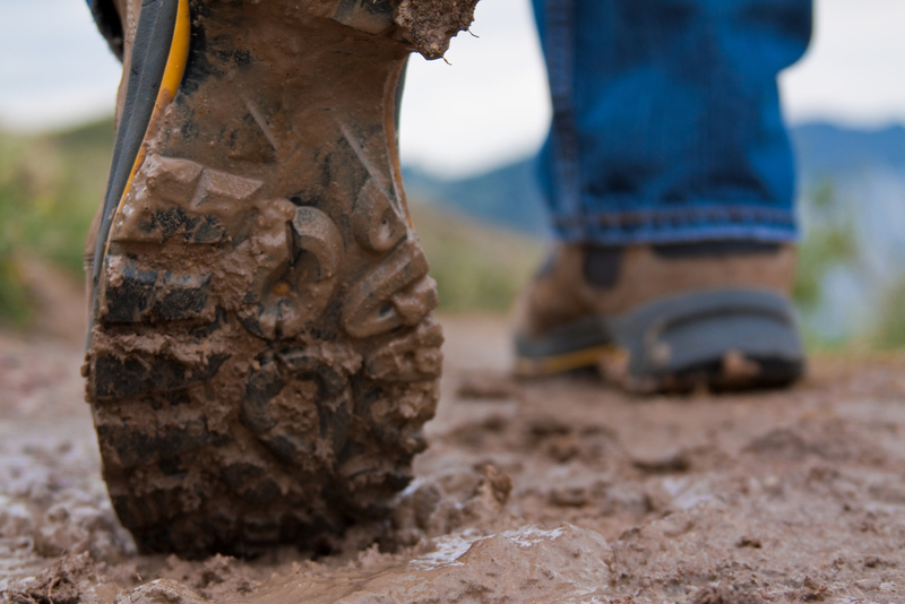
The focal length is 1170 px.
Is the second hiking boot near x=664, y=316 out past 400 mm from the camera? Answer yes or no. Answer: Yes
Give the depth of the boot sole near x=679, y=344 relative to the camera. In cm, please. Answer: 58.5 cm
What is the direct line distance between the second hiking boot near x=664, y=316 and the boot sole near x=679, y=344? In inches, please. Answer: 0.7 in
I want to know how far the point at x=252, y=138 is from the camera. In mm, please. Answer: 373 mm
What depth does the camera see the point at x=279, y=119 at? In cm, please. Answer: 37.5 cm
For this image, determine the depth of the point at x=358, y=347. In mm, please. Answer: 389 mm
